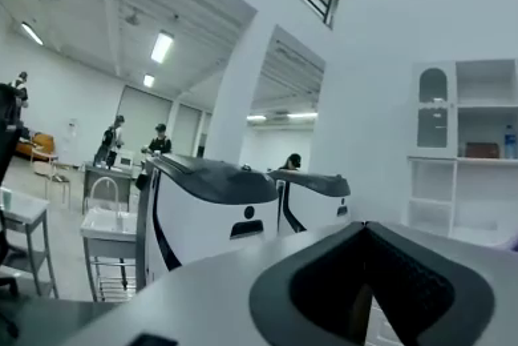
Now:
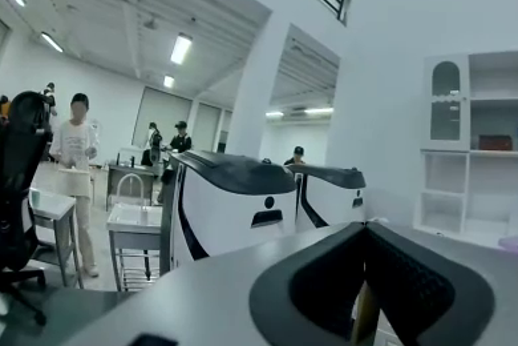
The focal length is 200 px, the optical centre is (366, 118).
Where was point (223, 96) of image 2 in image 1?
[204, 98]
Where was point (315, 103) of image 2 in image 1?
[298, 107]
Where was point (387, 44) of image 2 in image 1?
[373, 49]
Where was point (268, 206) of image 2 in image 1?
[248, 217]
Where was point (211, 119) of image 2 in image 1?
[191, 121]
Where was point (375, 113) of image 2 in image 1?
[360, 119]
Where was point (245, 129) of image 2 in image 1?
[224, 133]
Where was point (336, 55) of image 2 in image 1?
[321, 59]
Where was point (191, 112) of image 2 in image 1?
[171, 113]
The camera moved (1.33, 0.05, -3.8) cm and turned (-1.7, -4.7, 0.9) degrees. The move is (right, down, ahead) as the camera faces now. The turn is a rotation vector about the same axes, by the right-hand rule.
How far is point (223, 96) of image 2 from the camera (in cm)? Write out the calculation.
Match in image 1: (204, 98)
Lens distortion: too large to triangulate
Depth by eye ≈ 487.2 cm
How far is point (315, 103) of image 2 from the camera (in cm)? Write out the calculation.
Match in image 1: (298, 107)
Lens distortion: small
Corrected for the turn = (298, 107) rotated by (1.7, 4.7, -0.9) degrees = (316, 102)
Shift in x = 316 − 315 = 1 px, too small to triangulate
Depth by eye ≈ 481.4 cm
